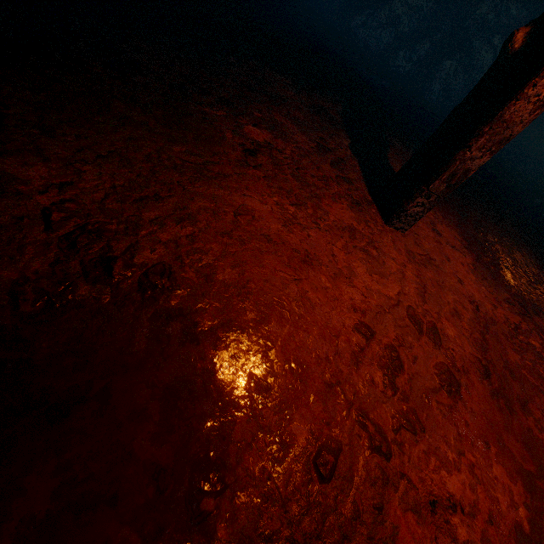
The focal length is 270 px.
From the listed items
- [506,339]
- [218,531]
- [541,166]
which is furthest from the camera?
[541,166]

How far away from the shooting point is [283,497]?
0.99 metres

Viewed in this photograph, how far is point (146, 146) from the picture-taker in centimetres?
177

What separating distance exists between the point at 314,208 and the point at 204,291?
1.30m

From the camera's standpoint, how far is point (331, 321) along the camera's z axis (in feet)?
4.89

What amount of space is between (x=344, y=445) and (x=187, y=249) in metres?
1.15

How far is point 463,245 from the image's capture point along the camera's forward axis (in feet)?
9.99

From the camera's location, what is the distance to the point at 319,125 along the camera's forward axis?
3293mm

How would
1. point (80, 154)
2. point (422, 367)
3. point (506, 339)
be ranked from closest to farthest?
point (80, 154) < point (422, 367) < point (506, 339)

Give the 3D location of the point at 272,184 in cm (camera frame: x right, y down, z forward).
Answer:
(0, -69, 217)

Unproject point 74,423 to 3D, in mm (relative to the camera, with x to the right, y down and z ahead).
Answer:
(-638, 490, 878)

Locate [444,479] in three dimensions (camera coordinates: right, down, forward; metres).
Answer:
(0.81, 0.98, 1.28)

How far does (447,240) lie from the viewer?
2.94 m

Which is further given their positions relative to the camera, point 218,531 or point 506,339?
point 506,339

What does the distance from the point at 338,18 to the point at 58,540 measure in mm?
11540

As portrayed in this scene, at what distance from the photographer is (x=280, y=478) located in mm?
1005

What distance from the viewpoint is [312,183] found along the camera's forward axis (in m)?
2.45

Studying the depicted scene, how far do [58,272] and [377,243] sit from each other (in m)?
2.13

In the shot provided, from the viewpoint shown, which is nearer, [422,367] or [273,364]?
[273,364]

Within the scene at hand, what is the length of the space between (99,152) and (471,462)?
104 inches

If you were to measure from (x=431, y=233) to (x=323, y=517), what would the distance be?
8.94ft

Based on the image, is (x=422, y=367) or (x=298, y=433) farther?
(x=422, y=367)

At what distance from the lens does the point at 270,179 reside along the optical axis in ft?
7.16
